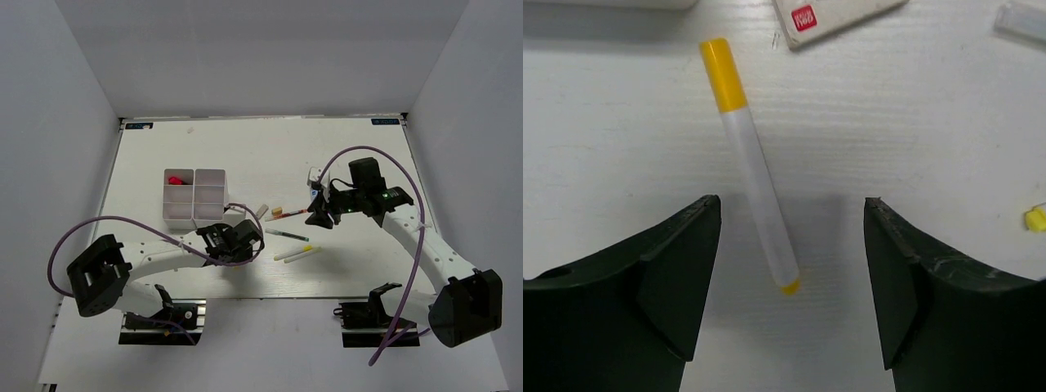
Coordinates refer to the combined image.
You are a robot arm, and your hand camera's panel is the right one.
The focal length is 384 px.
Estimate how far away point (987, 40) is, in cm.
16.9
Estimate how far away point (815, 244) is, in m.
0.189
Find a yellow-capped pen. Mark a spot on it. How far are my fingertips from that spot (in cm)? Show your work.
Where the fingertips would meet: at (790, 205), depth ≈ 14.9 cm
Yellow-capped pen: at (748, 154), depth ≈ 17.4 cm
Ahead = object depth − fingertip depth = 17.4 − 14.9 = 2.5 cm
Right of the fingertips ≈ -2.0 cm
Down from the fingertips ≈ -2.0 cm
Distance = √(ahead² + right² + down²) = √(2.5² + (-2.0)² + (-2.0)²) = 3.8 cm
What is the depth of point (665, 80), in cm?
16.8
